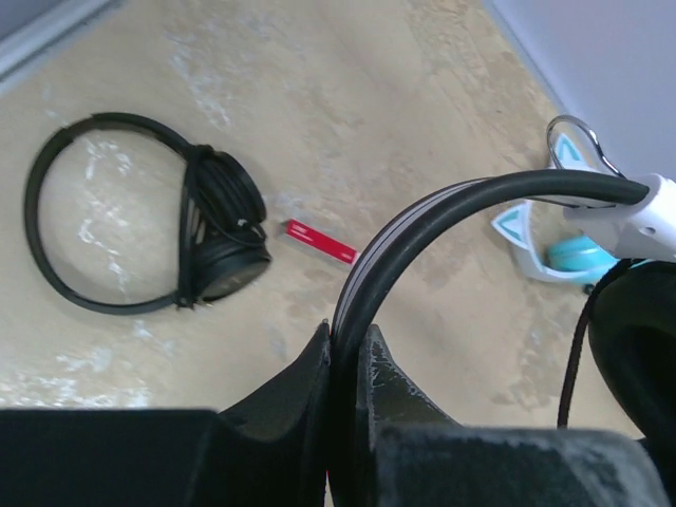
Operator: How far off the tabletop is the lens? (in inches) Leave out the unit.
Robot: 16.4
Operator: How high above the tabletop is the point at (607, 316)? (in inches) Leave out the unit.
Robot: 11.6
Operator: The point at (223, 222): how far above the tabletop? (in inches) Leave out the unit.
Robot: 2.3
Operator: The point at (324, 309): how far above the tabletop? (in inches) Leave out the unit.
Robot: 0.0
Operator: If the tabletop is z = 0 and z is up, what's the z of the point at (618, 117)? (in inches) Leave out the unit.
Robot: 1.7
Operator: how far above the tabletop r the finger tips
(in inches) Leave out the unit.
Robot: 11.0
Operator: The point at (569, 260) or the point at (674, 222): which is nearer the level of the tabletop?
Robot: point at (569, 260)
